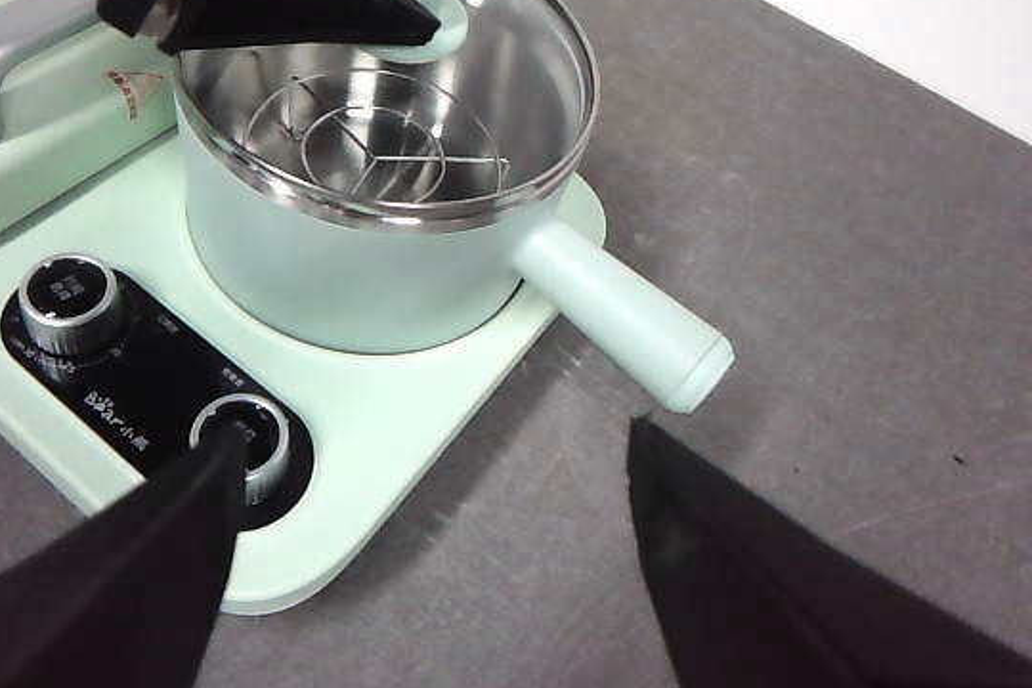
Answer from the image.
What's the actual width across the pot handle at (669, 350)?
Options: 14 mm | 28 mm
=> 28 mm
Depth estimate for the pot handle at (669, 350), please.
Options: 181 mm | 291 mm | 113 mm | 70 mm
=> 291 mm
